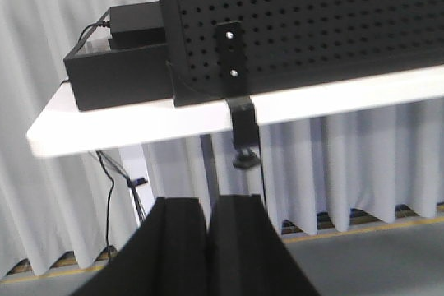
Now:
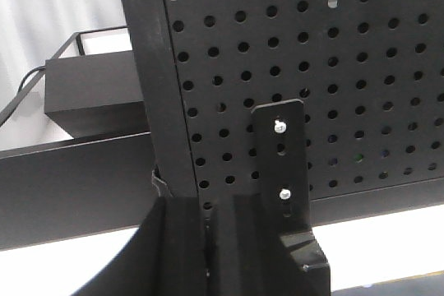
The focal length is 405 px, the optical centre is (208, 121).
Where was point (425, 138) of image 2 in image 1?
[305, 44]
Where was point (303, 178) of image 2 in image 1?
[243, 65]
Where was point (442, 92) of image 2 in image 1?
[310, 18]
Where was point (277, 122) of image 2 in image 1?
[228, 33]
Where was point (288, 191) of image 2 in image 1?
[235, 72]
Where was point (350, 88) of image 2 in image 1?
[263, 15]
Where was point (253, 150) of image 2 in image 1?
[216, 48]
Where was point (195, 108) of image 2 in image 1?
[187, 25]
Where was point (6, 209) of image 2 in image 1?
[89, 85]
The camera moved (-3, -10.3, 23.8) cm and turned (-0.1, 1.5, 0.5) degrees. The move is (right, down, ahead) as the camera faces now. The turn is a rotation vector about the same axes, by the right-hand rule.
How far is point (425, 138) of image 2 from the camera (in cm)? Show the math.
Match in image 1: (305, 44)
Lens distortion: small
Corrected for the turn = (305, 44) rotated by (0.1, -1.5, -0.5) degrees = (293, 43)
Parallax in x = 293 - 425 = -132 px
Pixels from centre = 293 - 208 = 85 px
Depth = (focal length * move right - pixels from centre * move ahead) / parallax = (405 * (-3) - 85 * 23.8) / (-132) = (-1215 - 2023) / (-132) = -3238 / (-132) = 24.5 cm
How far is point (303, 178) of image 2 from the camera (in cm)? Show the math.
Match in image 1: (243, 65)
Lens distortion: small
Corrected for the turn = (243, 65) rotated by (0.1, -1.5, -0.5) degrees = (232, 64)
Parallax in y = 64 - 178 = -114 px
Pixels from centre = 64 - 121 = -57 px
Depth = (focal length * move down - pixels from centre * move ahead) / parallax = (405 * (-10.3) - (-57) * 23.8) / (-114) = (-4171.5 - (-1356.6)) / (-114) = -2814.9 / (-114) = 24.7 cm
